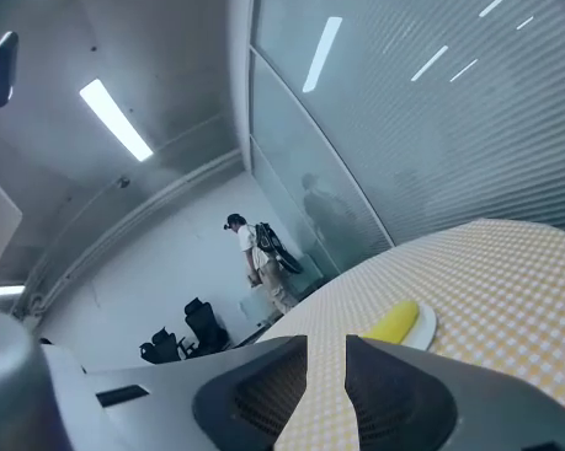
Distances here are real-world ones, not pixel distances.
**Question:** How far would I have to move to get from the spot at (187, 237) to the spot at (234, 294) in a straight line? Answer in a sentence.
**Answer:** A straight line from the spot at (187, 237) to the spot at (234, 294) would be 1.24 m long.

**Question:** How far would I have to move to get from the spot at (267, 164) to the spot at (384, 236) in a straight line? Answer in a sentence.
**Answer:** A straight line from the spot at (267, 164) to the spot at (384, 236) would be 1.66 m long.

**Question:** How far would I have to move to get from the spot at (414, 232) to the spot at (201, 252) in a straight line? Answer in a sentence.
**Answer:** A straight line from the spot at (414, 232) to the spot at (201, 252) would be 3.10 m long.

**Question:** In this image, which is closer: the spot at (384, 236) or the spot at (187, 237)? Answer in a sentence.
**Answer:** Of the spot at (187, 237) and the spot at (384, 236), the one nearer the lens is the spot at (384, 236).

**Question:** Give me the depth of the spot at (267, 164). Answer in a sentence.
**Answer:** The spot at (267, 164) lies at roughly 2.21 m from the camera.

**Question:** Camera-to-spot at (442, 344) range? Answer in a sentence.
**Answer:** The spot at (442, 344) is at a depth of 0.17 m.

**Question:** Please report the distance between the lens and the spot at (201, 252). Answer in a sentence.
**Answer:** The camera sees the spot at (201, 252) at a depth of 3.09 m.

